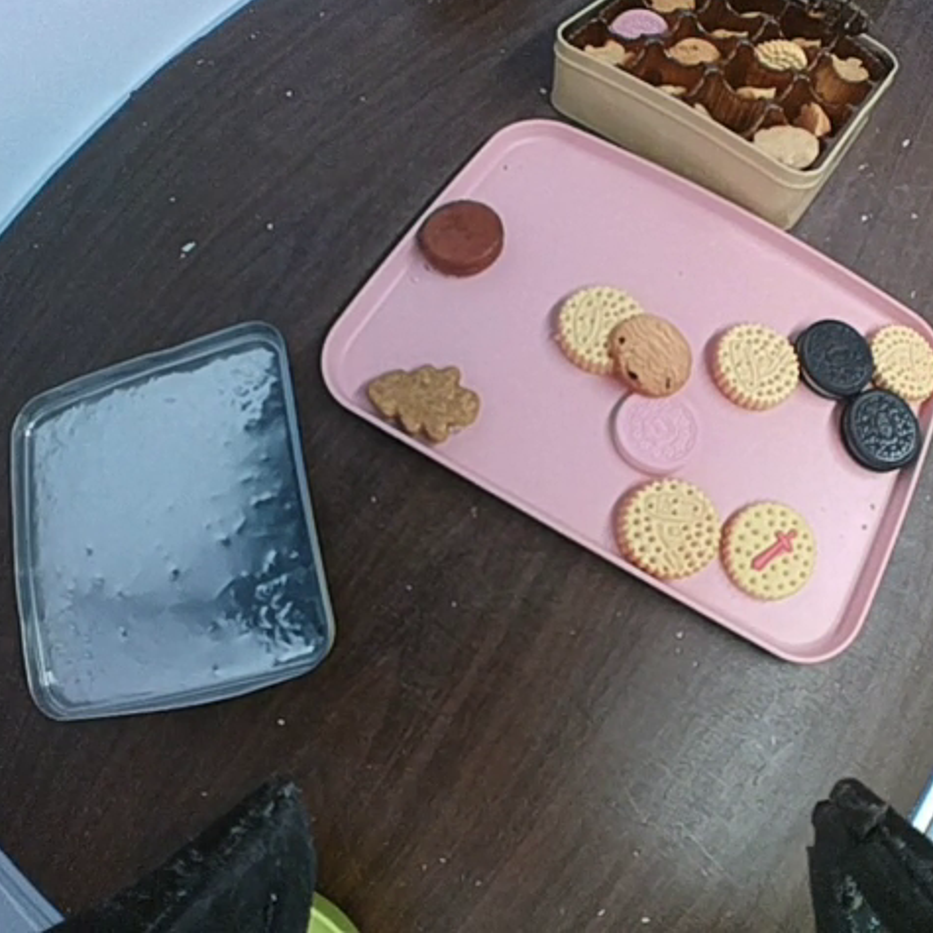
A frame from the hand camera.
Sideways distance, fingertips to the tan cookie near (427, 401)? A rough figure will do. Answer in a sentence. The left-right offset of the tan cookie near (427, 401) with respect to the end effector is 7 cm left.
What is the full left/right, up/down, forward/back move of the jaws toward the pink tray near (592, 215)? A rough figure will do. Answer in a sentence. I can touch the pink tray with my fingertips by moving 2 cm right, 8 cm up and 33 cm forward.
Distance of the lid near (169, 574) from the lens? A rough figure will do. Answer in a sentence. The camera sees the lid near (169, 574) at a depth of 29 cm.
Which way is the lid near (169, 574), left or right of the gripper jaws? Answer in a sentence. In the photo, the lid near (169, 574) is found to the left of the gripper.
